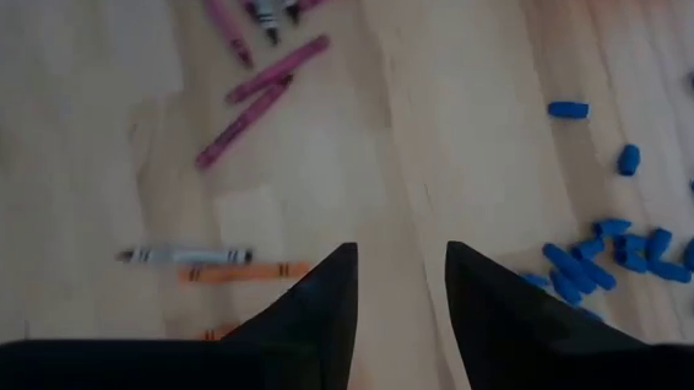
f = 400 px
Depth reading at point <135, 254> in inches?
11.0
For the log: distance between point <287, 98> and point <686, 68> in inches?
11.4
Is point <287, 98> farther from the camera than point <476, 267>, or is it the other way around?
point <287, 98>
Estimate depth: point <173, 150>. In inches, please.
11.1
